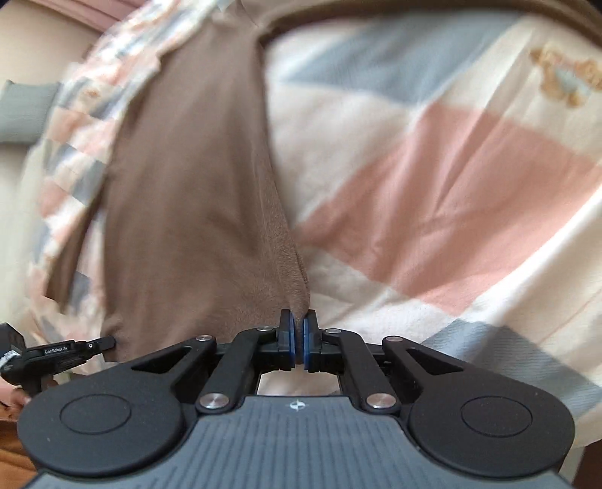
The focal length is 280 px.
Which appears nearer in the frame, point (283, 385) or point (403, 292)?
point (403, 292)

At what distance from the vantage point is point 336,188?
17.8 centimetres

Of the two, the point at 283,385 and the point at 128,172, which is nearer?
the point at 283,385

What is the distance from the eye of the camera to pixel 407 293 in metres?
0.151

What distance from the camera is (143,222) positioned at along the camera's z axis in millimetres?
316

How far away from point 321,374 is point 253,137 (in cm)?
18.1

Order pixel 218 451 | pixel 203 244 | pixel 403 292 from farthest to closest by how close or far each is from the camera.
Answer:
pixel 203 244
pixel 403 292
pixel 218 451

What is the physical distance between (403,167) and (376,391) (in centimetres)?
13.8

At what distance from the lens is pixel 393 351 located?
3.29 inches

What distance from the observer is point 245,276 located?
208mm

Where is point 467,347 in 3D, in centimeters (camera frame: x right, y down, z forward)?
(8.6, 4.7, 12.1)

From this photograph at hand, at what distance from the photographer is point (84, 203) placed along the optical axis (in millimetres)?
540

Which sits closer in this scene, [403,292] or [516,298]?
[516,298]

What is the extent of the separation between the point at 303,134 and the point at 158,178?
0.692 feet

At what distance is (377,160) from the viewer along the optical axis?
16.7 centimetres

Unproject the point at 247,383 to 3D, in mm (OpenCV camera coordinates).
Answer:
(-14, 34, 68)

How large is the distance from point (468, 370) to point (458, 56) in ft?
0.645

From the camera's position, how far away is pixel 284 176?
0.194 m

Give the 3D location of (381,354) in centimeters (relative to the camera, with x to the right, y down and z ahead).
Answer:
(2.8, 3.3, 9.0)

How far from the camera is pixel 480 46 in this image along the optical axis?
0.124 meters

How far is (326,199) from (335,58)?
0.129 metres

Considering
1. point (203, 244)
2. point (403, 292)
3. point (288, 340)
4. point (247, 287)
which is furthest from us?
point (203, 244)

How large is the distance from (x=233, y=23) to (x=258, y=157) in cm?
28.5
